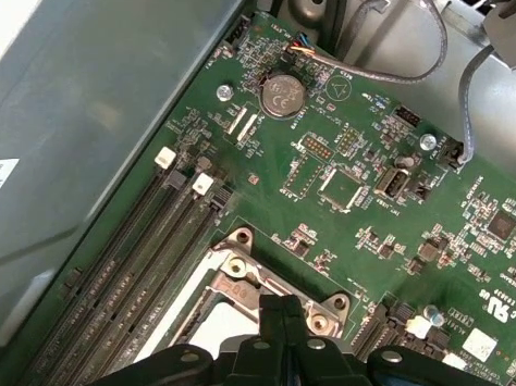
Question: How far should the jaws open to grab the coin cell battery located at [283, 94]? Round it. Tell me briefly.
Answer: About 2 centimeters, judging by the image.

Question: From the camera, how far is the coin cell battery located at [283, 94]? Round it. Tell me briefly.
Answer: The depth is 20 centimeters.

